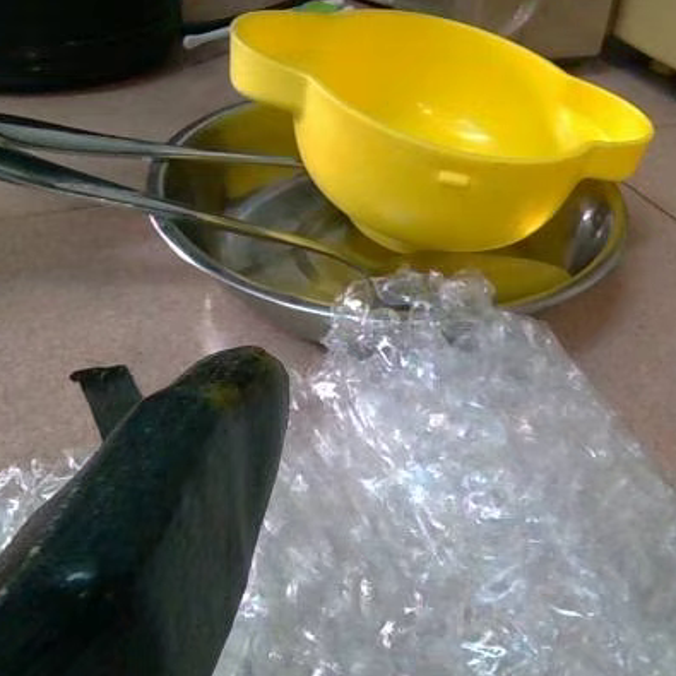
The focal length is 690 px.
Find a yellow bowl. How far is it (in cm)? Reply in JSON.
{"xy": [440, 180], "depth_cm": 20.4}
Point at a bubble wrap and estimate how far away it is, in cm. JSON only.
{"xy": [483, 579], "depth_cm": 11.1}
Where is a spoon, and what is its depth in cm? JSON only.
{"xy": [517, 278], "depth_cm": 23.8}
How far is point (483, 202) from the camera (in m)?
0.21
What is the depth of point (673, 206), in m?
0.32
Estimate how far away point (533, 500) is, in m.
0.12
